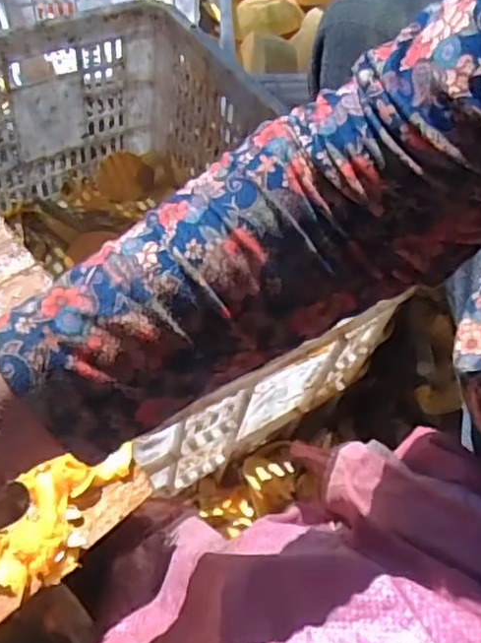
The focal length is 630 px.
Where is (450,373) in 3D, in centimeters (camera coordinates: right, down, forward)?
(27.5, 6.5, 86.1)

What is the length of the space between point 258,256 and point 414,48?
0.104 m

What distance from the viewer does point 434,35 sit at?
0.228 m

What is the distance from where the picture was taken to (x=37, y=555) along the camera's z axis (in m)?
0.365

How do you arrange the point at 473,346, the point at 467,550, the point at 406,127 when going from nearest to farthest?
the point at 406,127
the point at 467,550
the point at 473,346

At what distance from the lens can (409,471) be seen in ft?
1.363

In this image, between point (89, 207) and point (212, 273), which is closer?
point (212, 273)

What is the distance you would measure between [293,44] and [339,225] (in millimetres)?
564

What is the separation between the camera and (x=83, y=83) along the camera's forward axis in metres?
0.783

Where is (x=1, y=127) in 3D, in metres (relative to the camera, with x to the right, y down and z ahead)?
(-0.301, -0.244, 0.765)

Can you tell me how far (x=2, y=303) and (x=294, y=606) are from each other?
0.919ft

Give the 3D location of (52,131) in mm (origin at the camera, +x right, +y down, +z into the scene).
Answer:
(-252, -255, 819)

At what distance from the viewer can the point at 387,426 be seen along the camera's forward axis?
83.0 cm

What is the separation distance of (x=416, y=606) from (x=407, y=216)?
0.201 metres

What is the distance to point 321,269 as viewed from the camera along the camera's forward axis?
287mm

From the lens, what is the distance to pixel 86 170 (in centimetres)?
90.8

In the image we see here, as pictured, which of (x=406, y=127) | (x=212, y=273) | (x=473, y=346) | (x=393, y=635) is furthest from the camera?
(x=473, y=346)

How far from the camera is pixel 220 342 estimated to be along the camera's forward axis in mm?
284

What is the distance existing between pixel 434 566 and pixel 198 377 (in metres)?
0.184

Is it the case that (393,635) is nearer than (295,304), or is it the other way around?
(295,304)

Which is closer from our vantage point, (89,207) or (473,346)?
(473,346)

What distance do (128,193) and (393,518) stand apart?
65.1cm

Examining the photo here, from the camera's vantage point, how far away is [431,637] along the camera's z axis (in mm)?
334
